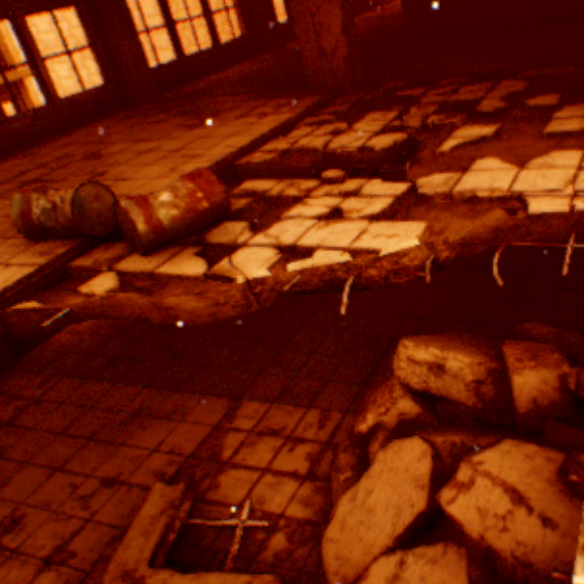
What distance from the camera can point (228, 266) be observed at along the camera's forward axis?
5508 mm

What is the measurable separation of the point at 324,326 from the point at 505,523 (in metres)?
5.59

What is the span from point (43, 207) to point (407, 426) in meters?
4.19

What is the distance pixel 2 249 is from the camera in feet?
23.1

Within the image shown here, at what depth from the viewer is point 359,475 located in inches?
246

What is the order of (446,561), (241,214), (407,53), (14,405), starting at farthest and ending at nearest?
1. (407,53)
2. (14,405)
3. (241,214)
4. (446,561)

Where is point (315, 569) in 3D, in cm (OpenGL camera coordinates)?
(26, -270, -601)

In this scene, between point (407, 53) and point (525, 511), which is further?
point (407, 53)

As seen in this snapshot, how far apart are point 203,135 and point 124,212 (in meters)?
4.09

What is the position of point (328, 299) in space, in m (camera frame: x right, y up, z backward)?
(0.70, -0.14, -10.66)

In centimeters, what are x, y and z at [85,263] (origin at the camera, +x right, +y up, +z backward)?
(-188, 27, -641)

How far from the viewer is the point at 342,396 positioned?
324 inches

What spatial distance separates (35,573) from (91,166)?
5309 mm

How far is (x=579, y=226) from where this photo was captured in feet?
16.3

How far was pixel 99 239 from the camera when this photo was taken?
6839 millimetres

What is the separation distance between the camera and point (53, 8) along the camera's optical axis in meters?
12.1

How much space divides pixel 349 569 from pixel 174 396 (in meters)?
4.53

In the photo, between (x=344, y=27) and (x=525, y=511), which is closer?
(x=525, y=511)

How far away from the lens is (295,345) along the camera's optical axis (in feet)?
31.6

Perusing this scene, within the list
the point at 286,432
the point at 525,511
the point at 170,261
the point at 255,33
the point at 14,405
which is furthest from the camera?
the point at 255,33

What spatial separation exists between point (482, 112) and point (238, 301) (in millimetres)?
4577

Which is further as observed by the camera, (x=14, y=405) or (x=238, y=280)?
(x=14, y=405)

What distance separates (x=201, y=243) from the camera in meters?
6.26
